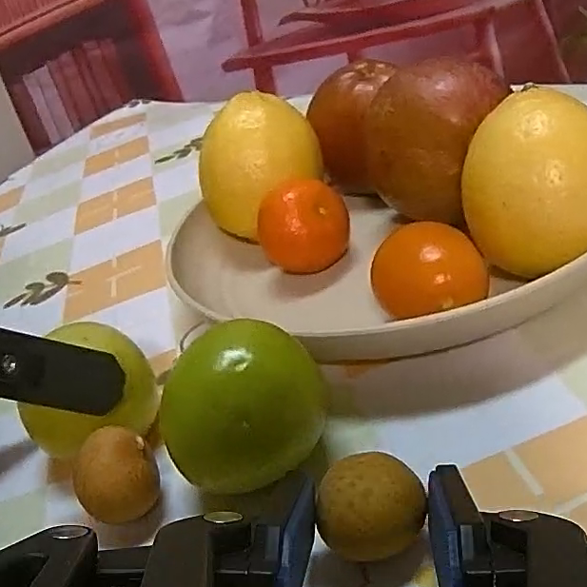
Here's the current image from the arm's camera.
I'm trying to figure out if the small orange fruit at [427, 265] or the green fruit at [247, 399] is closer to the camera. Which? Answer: the green fruit
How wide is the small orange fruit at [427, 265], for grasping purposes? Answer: 3.7 centimeters
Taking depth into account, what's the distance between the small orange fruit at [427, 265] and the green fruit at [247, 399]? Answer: 7.2 centimeters
